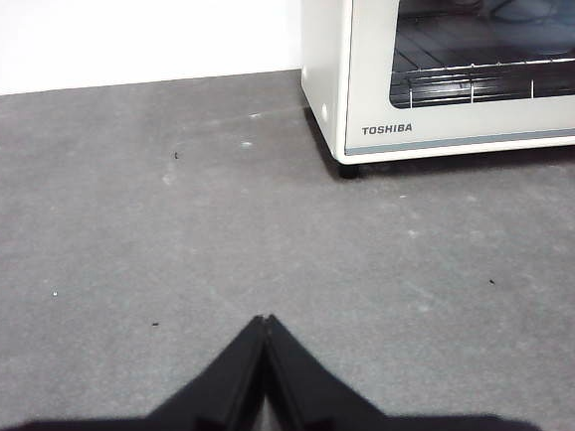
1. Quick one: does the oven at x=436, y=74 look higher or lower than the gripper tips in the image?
higher
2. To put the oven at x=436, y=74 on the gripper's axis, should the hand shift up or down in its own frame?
up
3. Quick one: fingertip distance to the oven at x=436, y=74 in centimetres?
30.2 cm
